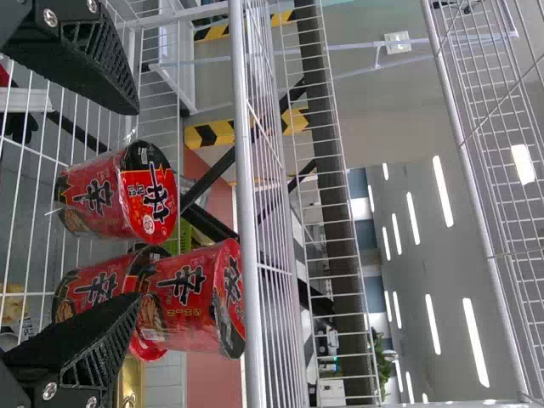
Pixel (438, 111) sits 169 centimetres from the camera.
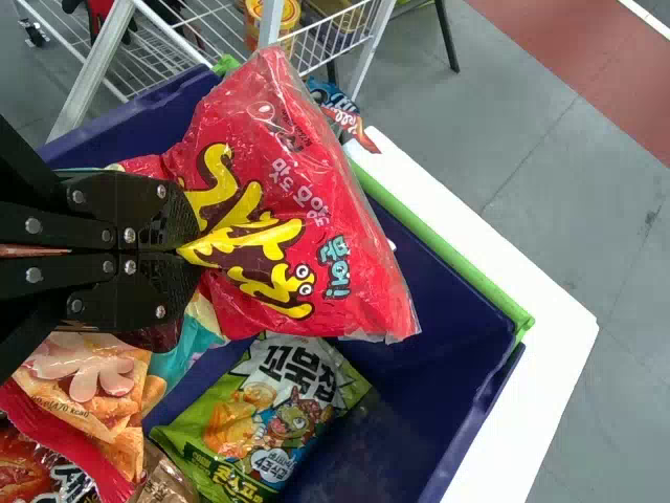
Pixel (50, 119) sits 148 centimetres from the camera.
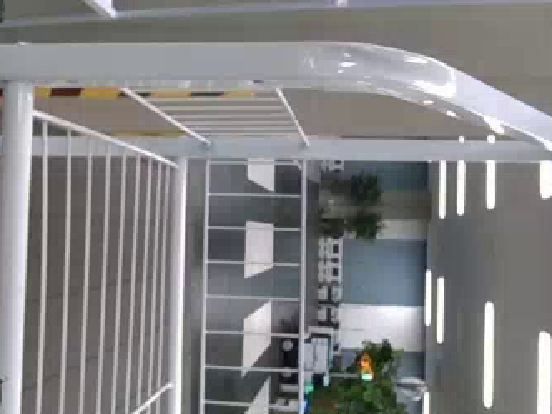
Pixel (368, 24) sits 152 centimetres from the camera.
